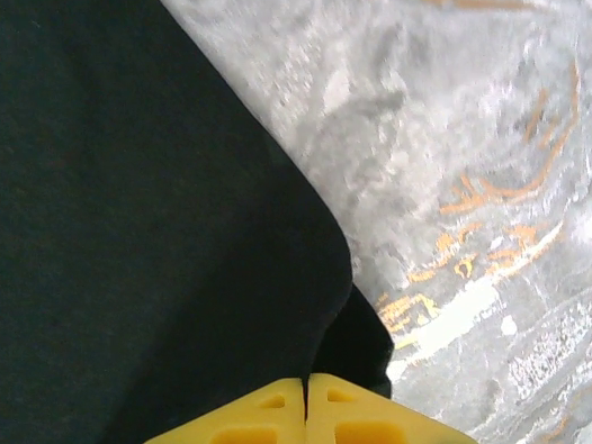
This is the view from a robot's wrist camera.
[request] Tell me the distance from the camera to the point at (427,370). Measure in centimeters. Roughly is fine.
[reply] Roughly 17 cm.
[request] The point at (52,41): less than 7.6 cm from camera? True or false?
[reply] False.
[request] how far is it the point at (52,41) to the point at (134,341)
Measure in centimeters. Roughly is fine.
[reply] Roughly 11 cm in a straight line.
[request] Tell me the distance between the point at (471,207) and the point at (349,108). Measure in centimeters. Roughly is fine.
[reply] ~6 cm
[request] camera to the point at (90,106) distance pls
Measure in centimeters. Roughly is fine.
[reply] 16 cm.
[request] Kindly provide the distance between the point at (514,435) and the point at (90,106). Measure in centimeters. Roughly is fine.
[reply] The distance is about 21 cm.
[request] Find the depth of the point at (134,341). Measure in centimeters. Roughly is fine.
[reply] 17 cm or so.
